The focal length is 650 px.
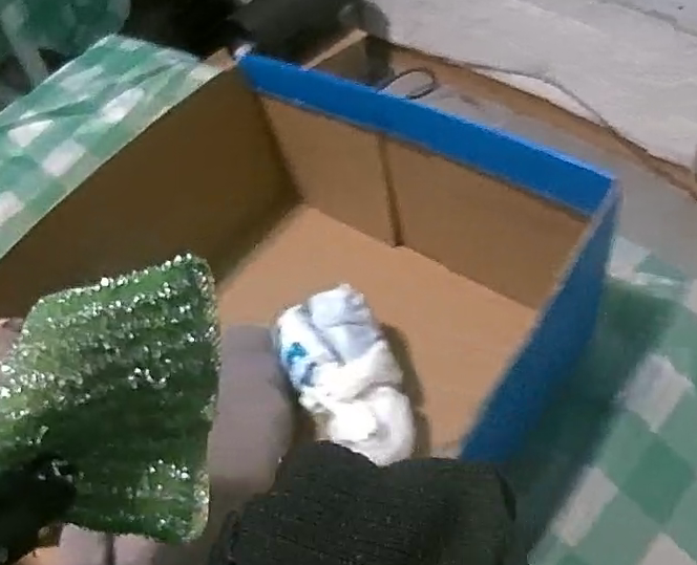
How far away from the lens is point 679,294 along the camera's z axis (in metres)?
0.312

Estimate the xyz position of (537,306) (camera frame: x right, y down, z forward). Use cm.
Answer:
(10.1, 1.1, 33.5)

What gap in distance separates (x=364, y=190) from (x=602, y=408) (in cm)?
17.6

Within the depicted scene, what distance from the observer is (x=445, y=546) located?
0.337 ft

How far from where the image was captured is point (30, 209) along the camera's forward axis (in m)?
0.485

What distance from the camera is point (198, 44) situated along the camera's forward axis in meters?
0.979

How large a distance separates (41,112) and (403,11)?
0.685 metres

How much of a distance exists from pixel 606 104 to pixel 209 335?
862mm

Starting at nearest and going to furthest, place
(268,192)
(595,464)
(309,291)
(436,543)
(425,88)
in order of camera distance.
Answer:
(436,543)
(595,464)
(309,291)
(268,192)
(425,88)

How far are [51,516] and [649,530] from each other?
0.799ft

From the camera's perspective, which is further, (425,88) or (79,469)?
(425,88)

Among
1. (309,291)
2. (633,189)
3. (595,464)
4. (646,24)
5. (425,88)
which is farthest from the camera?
(425,88)

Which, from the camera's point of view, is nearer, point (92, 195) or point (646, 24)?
point (92, 195)

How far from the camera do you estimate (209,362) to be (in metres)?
0.176

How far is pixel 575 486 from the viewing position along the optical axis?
0.263 m

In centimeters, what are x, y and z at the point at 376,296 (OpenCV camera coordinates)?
(1.6, 0.8, 36.9)

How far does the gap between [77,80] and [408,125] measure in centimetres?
38.7

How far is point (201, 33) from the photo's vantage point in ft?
3.180

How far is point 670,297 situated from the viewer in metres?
0.313

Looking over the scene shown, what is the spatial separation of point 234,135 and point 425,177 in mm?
122

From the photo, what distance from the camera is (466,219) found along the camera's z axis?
0.325 m

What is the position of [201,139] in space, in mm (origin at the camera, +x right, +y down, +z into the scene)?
(-83, -82, 356)

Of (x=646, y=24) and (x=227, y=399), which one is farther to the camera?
(x=646, y=24)
